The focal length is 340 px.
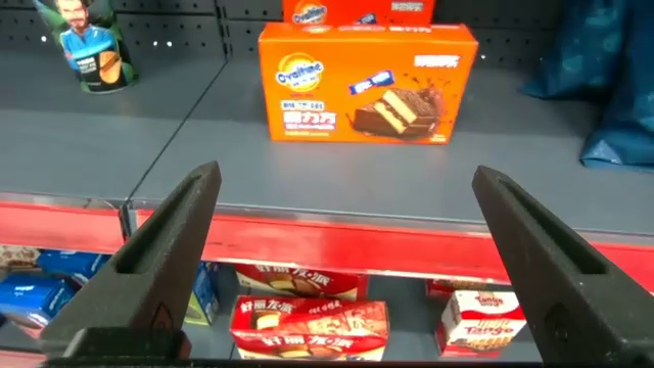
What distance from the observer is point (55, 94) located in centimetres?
40.8

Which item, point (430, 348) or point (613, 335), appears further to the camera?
point (430, 348)

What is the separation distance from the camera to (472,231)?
258mm

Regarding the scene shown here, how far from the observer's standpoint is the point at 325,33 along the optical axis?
28.7 centimetres

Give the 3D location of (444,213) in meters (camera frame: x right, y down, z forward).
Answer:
(0.095, 0.022, 0.265)

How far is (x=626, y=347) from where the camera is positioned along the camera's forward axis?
0.200 feet

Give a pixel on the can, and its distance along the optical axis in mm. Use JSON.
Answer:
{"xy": [92, 46], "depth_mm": 366}

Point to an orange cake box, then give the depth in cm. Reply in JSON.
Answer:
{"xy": [365, 83], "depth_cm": 30.0}

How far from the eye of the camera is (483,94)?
419 mm

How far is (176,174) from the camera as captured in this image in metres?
0.297

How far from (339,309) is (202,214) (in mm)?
482

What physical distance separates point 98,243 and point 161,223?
249 millimetres

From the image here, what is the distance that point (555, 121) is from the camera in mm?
372

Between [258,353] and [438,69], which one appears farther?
[258,353]

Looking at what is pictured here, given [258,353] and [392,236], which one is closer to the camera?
[392,236]

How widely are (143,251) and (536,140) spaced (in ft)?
1.239

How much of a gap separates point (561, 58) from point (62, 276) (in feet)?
2.621

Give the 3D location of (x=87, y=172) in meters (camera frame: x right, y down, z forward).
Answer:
(-0.217, -0.012, 0.300)

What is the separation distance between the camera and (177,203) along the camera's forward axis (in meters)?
0.097
